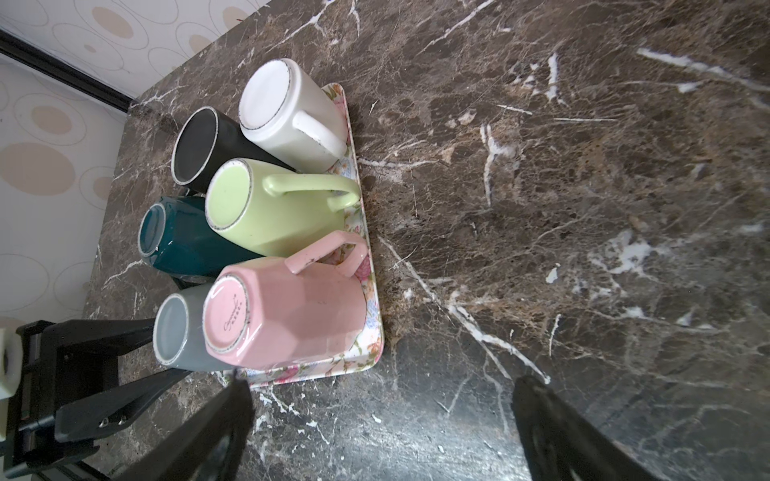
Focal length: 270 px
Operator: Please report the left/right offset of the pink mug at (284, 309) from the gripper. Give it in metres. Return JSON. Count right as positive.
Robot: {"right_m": -0.063}
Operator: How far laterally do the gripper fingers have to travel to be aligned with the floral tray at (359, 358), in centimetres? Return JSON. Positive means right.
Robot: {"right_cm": -2.3}
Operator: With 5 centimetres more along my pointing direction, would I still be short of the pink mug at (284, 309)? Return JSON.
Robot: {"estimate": true}
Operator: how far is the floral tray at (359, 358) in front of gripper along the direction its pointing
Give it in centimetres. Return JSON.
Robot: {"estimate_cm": 11.0}
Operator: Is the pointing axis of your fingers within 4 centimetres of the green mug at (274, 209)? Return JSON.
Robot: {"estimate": false}
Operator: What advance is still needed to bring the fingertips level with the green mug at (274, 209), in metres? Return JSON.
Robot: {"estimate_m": 0.137}
